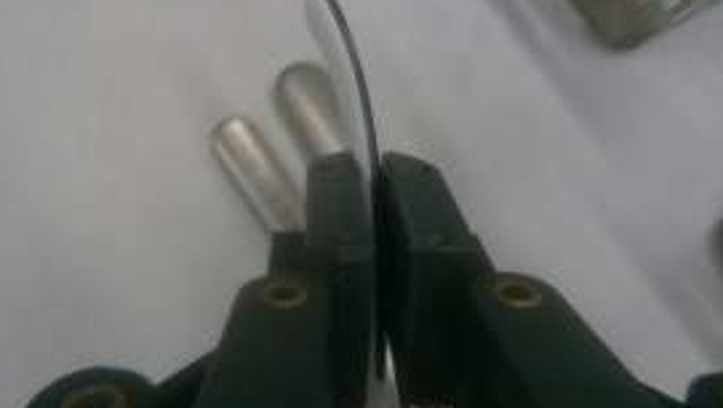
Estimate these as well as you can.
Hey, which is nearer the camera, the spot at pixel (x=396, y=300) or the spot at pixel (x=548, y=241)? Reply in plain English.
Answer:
Comparing how far the spot at pixel (x=396, y=300) and the spot at pixel (x=548, y=241) are from the camera, the nearer is the spot at pixel (x=396, y=300).
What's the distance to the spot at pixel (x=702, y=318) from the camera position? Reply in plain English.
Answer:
The scene depth at the spot at pixel (x=702, y=318) is 17.3 cm.
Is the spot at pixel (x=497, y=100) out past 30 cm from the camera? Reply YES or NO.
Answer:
NO.
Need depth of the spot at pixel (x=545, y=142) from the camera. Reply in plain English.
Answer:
The camera sees the spot at pixel (x=545, y=142) at a depth of 17.7 cm.
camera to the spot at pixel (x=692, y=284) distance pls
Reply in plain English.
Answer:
The distance between the camera and the spot at pixel (x=692, y=284) comes out to 17.5 cm.
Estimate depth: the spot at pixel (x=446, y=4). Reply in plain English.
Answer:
The spot at pixel (x=446, y=4) lies at roughly 18.3 cm from the camera.
